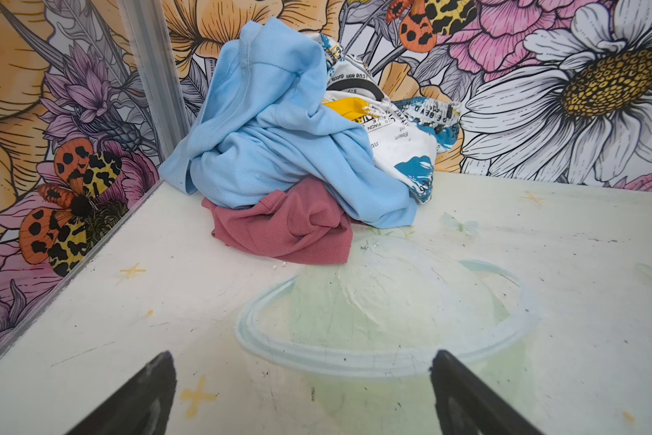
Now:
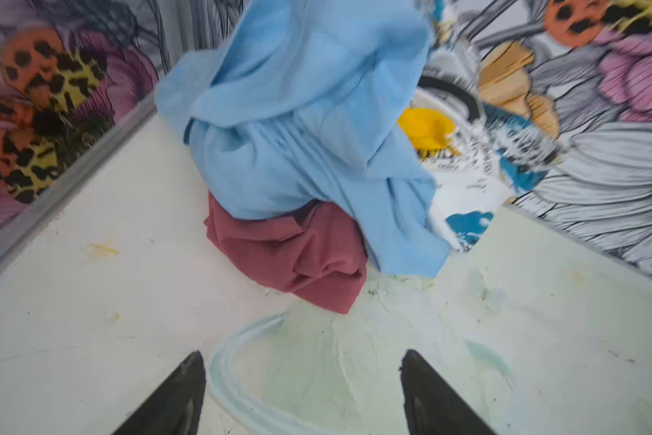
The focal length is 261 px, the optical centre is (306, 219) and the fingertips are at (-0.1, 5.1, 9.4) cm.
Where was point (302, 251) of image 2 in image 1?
[290, 212]
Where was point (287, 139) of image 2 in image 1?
[257, 136]
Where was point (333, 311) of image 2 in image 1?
[334, 264]
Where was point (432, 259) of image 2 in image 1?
[396, 198]
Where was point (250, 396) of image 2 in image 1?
[279, 342]
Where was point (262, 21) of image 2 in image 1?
[225, 83]
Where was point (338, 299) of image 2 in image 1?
[335, 253]
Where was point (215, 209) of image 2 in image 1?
[218, 212]
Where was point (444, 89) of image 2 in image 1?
[351, 86]
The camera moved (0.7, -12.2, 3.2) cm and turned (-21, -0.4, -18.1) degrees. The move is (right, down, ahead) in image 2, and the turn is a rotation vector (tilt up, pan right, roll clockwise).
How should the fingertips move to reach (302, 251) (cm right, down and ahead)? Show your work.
In image 1: (290, 212)
Lens distortion: small
Corrected for the turn = (290, 212) rotated by (21, 0.4, 18.1) degrees = (310, 107)
Parallax in y = 107 − 251 = -144 px
Pixels from centre = 107 − 219 = -112 px
Depth = (focal length × move down − pixels from centre × move ahead) / parallax = (261 × (-12.2) − (-112) × 3.2) / (-144) = (-3184.2 − (-358.4)) / (-144) = -2825.8 / (-144) = 19.6 cm
Right of the camera ≈ -0.3 cm
Down from the camera ≈ 2.2 cm
From the fingertips = (right, down, depth) − fingertips = (-0.3, 2.2, 19.6) − (-0.1, 5.1, 9.4) = (-0.2, -2.9, 10.2) cm
If I closed now, would that point be between the fingertips? no
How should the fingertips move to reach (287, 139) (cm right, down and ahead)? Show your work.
In image 1: (257, 136)
Lens distortion: small
Corrected for the turn = (257, 136) rotated by (21, 0.4, 18.1) degrees = (300, -3)
Parallax in y = -3 − 139 = -142 px
Pixels from centre = -3 − 219 = -222 px
Depth = (focal length × move down − pixels from centre × move ahead) / parallax = (261 × (-12.2) − (-222) × 3.2) / (-142) = (-3184.2 − (-710.4)) / (-142) = -2473.8 / (-142) = 17.4 cm
Right of the camera ≈ -1.2 cm
Down from the camera ≈ -5.0 cm
From the fingertips = (right, down, depth) − fingertips = (-1.2, -5.0, 17.4) − (-0.1, 5.1, 9.4) = (-1.1, -10.1, 8.0) cm
If I closed now, would that point be between the fingertips? no
